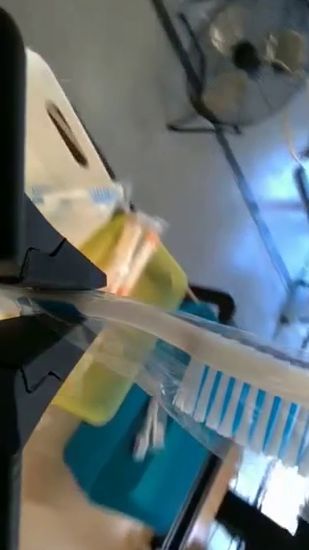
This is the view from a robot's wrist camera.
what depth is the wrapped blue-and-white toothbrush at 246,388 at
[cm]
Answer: 7
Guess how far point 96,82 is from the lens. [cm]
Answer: 126
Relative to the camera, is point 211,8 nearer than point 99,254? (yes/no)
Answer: No.
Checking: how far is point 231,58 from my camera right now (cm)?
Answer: 140
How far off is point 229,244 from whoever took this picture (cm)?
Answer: 207
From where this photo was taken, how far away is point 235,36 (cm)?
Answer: 135
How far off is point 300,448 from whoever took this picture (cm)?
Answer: 7
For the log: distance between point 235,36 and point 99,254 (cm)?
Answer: 147
